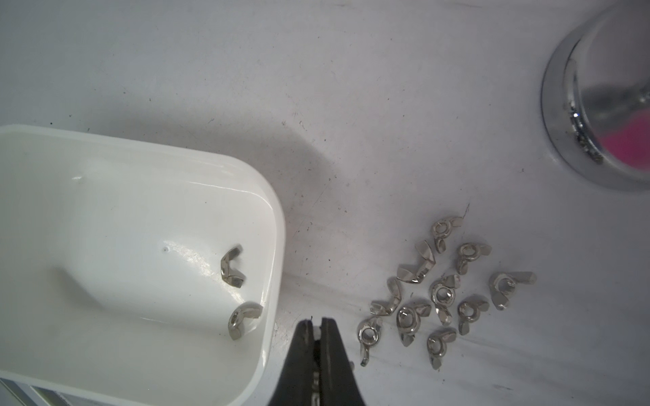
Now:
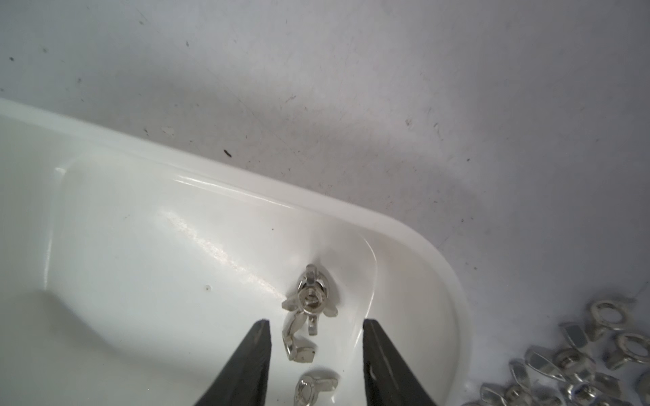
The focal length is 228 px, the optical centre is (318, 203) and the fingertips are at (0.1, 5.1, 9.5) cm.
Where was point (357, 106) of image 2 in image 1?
[251, 119]
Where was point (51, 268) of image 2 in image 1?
[63, 249]
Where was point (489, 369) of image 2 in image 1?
[374, 288]
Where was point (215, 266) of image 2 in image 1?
[171, 233]
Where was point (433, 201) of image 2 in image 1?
[308, 169]
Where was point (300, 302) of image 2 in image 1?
[229, 247]
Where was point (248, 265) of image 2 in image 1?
[191, 229]
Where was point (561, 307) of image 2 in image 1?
[413, 231]
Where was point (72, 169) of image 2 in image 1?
[83, 177]
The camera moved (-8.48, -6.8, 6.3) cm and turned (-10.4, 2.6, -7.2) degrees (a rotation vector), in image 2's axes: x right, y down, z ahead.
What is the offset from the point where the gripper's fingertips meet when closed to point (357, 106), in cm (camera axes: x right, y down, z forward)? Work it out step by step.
Same point in image 1: (251, 119)
Lens distortion: small
With the camera's turn undone = (251, 119) rotated by (10.4, -2.6, 7.2) degrees = (248, 57)
Disparity in x = 248 - 357 = -109 px
Pixels from centre = 248 - 318 = -70 px
Depth = (focal length * move right - pixels from centre * move ahead) / disparity = (228 * (-8.48) - (-70) * 6.3) / (-109) = (-1933.44 - (-441)) / (-109) = -1492.44 / (-109) = 13.7 cm
Right of the camera: about 2.4 cm
Down from the camera: about -5.4 cm
Offset = (right, down, depth) - fingertips = (2.4, -5.4, 13.7) - (0.1, 5.1, 9.5) = (2.3, -10.5, 4.2) cm
Between the fingers? no
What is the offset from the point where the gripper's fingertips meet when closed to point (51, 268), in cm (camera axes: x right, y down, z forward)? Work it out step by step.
Same point in image 1: (63, 249)
Lens distortion: small
With the camera's turn undone = (63, 249) rotated by (10.4, -2.6, 7.2) degrees = (39, 174)
Disparity in y = 174 - 268 = -94 px
Pixels from centre = 174 - 203 = -29 px
Depth = (focal length * move down - pixels from centre * move ahead) / disparity = (228 * (-6.8) - (-29) * 6.3) / (-94) = (-1550.4 - (-182.7)) / (-94) = -1367.7 / (-94) = 14.6 cm
Right of the camera: about -17.2 cm
Down from the camera: about 3.9 cm
Offset = (right, down, depth) - fingertips = (-17.2, 3.9, 14.6) - (0.1, 5.1, 9.5) = (-17.3, -1.2, 5.1) cm
Between the fingers? no
